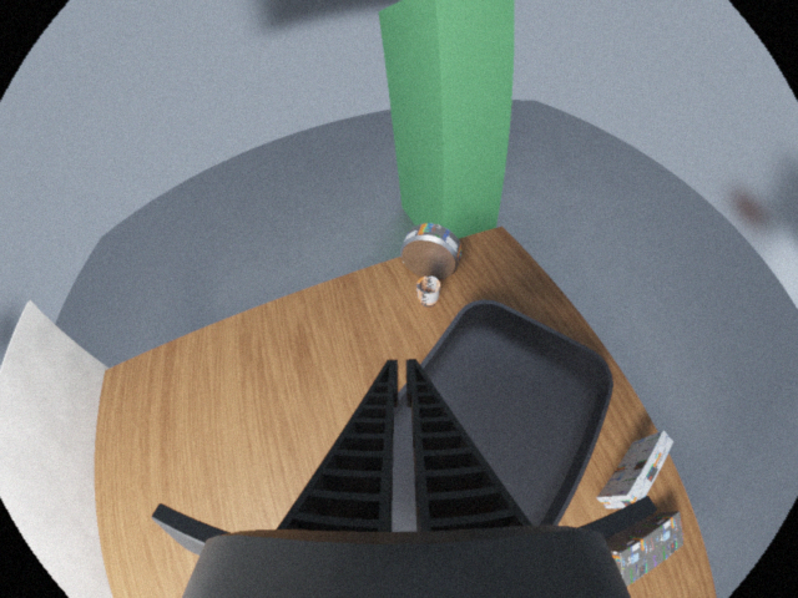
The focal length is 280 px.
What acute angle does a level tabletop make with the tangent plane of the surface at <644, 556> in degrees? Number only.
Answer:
0
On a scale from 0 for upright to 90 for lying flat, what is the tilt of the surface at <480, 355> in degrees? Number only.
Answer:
90
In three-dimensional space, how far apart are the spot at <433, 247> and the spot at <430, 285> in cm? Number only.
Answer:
5.8
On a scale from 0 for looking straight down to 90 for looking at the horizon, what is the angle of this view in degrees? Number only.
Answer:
38
